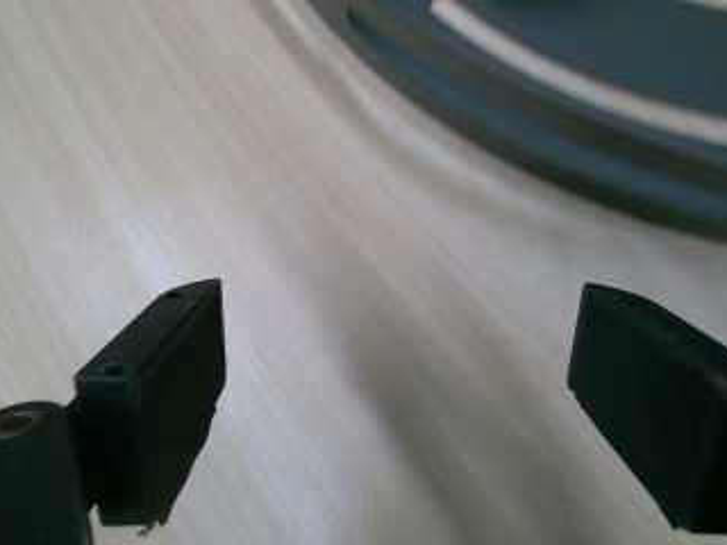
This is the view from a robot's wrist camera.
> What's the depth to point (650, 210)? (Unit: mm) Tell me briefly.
The camera sees point (650, 210) at a depth of 132 mm.
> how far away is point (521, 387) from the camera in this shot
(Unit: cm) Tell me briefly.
The depth of point (521, 387) is 13.4 cm.
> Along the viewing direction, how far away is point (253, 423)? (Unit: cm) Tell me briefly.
Measured from the camera, point (253, 423) is 14.3 cm away.
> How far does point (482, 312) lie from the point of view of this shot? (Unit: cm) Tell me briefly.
From the viewpoint of this photo, point (482, 312) is 13.9 cm away.
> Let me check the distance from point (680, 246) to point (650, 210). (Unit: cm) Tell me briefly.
The segment joining point (680, 246) and point (650, 210) has a length of 1.3 cm.
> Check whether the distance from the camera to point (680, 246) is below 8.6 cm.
no
